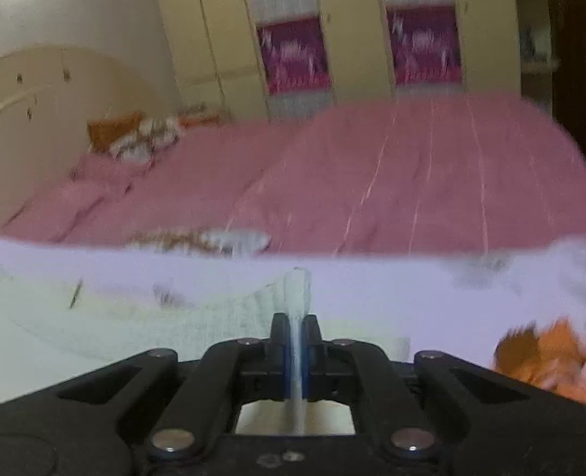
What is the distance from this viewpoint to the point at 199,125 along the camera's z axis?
7.213ft

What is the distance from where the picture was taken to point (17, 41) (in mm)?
1264

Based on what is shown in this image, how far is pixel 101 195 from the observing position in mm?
1368

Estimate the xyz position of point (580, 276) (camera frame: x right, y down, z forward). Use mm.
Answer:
(194, 27, 225)

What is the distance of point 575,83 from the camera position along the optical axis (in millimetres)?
2098

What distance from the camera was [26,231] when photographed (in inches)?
47.03

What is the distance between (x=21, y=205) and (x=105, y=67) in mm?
836

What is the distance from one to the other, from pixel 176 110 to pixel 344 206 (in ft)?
6.077

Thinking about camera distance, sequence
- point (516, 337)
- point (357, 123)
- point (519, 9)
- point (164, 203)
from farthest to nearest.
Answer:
point (519, 9), point (357, 123), point (164, 203), point (516, 337)

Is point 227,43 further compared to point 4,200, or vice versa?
point 227,43

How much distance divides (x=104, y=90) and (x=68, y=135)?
0.337 m

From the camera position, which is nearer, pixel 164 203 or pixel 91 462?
pixel 91 462

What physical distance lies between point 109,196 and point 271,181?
66.4 centimetres

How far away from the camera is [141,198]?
131.7cm

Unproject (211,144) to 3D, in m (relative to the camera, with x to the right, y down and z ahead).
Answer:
(-0.362, -0.412, 1.748)

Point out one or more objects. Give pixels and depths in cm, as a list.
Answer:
- lilac flowered sheet [550, 294]: 22.2 cm
- curved cream headboard [5, 119]: 123.1 cm

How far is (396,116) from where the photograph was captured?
1.466 m

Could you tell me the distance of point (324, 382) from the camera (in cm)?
9.5
